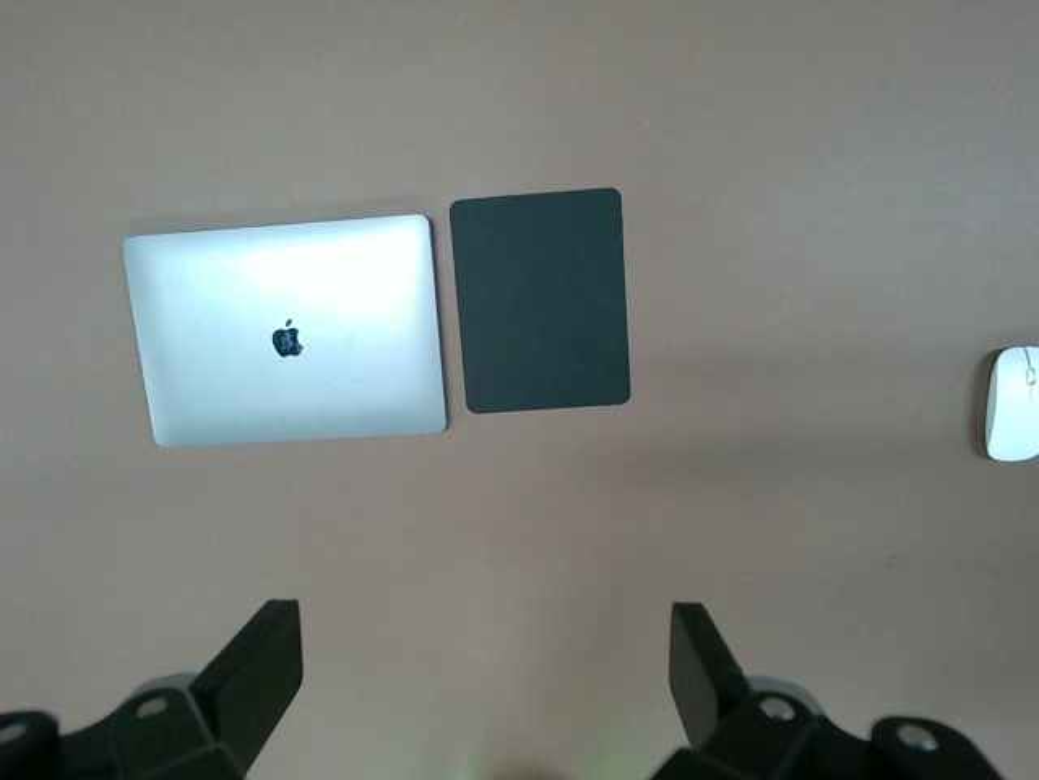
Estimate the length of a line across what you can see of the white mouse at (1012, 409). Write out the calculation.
True span ≈ 11.1 cm
Opposite edges: (1012, 348), (1012, 460)
Apparent span = 460 - 348 = 112 px
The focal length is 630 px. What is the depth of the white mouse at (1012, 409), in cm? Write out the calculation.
Distance from the camera = focal length · true span / apparent span = 630 · 11.1 / 112 = 62.4 cm
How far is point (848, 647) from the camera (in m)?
0.668
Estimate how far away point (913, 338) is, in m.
0.612
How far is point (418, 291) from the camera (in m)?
0.610
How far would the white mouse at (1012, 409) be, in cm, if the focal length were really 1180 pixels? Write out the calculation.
Distance from the camera = focal length · true span / apparent span = 1180 · 11.1 / 112 = 116.9 cm
